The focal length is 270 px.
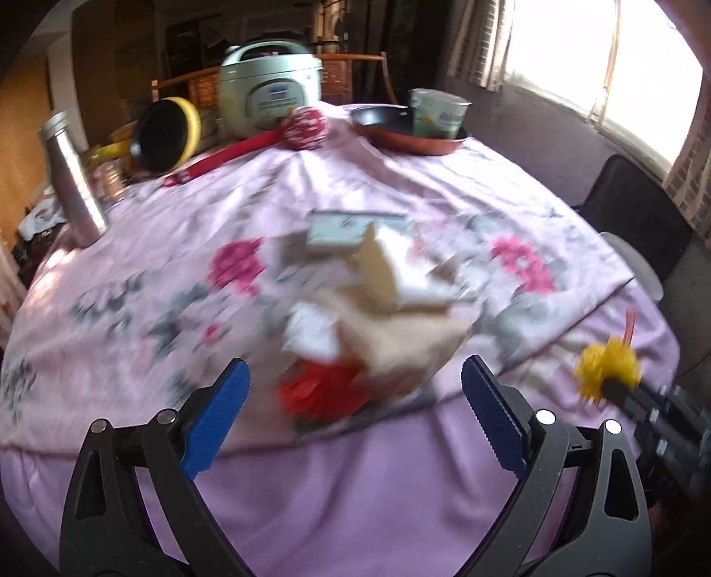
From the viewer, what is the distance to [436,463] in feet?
0.462

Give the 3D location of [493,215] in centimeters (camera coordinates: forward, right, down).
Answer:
(32.3, 18.3, -9.1)

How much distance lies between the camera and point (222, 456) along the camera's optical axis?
5.26 inches

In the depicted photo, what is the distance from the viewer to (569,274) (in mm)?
258

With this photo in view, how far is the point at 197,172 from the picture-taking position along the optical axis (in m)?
0.371

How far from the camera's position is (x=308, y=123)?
39.5 centimetres

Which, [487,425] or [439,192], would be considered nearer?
[487,425]

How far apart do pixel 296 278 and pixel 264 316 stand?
0.046 meters

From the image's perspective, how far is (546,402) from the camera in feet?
0.533

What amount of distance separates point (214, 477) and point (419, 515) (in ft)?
0.419

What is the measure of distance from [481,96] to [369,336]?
1.642 m

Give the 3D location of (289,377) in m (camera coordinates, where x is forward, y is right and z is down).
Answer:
(0.148, -0.038, 0.054)

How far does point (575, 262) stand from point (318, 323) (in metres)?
0.335

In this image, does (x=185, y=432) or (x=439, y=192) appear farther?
(x=439, y=192)

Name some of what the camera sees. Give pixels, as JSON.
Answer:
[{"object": "blurred red mesh tuft", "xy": [322, 393]}]

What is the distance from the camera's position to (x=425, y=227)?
0.973 ft

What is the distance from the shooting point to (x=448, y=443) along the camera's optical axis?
15.0 centimetres

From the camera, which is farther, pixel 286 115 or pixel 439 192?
pixel 286 115
